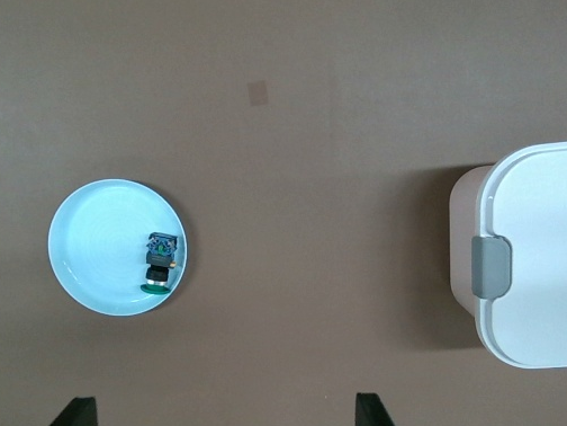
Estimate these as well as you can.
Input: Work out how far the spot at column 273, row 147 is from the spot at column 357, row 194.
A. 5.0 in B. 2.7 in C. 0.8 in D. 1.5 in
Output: A
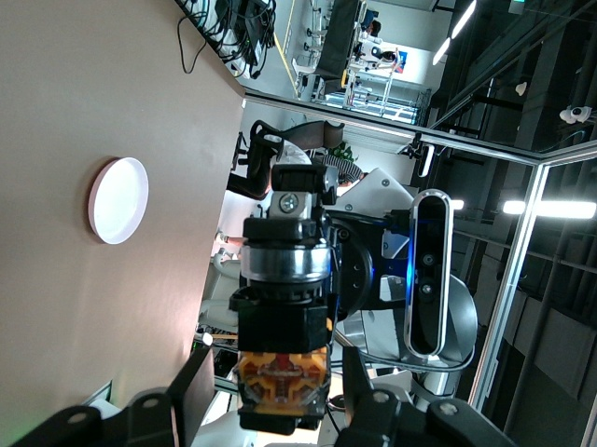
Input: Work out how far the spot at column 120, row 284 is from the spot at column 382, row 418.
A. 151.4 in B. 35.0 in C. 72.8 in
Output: B
